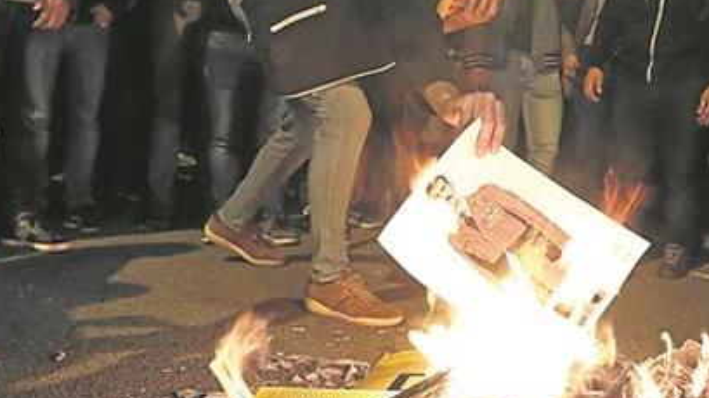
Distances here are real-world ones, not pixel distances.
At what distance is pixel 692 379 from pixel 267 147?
81.5 inches

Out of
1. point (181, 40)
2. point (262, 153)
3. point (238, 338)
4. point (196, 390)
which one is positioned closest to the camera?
point (196, 390)

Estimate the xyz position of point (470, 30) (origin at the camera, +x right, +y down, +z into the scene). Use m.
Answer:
(0.55, -0.80, 4.57)

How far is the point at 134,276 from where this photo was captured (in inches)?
167

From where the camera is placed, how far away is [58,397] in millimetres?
2863

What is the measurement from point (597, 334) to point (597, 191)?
1.75 metres

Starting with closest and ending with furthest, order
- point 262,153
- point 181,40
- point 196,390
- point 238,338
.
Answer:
point 196,390 → point 238,338 → point 262,153 → point 181,40

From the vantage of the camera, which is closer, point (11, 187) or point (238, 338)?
point (238, 338)

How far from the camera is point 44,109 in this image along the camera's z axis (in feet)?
15.7

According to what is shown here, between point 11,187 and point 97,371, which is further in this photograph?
point 11,187

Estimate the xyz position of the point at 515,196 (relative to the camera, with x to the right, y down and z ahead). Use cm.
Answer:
(51, -1, 300)

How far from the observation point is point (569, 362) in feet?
8.90

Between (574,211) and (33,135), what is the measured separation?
9.49ft

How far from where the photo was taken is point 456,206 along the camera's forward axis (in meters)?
3.02

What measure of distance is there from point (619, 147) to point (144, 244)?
2444 mm

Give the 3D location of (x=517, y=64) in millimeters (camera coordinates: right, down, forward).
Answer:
(878, -722, 5153)

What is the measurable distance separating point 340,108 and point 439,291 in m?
0.95

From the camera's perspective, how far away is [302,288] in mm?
4160

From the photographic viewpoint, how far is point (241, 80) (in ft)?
16.8

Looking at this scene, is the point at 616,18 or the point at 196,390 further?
the point at 616,18

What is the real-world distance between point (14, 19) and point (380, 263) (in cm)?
207

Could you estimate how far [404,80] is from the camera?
457 centimetres

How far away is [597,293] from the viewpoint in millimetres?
2815
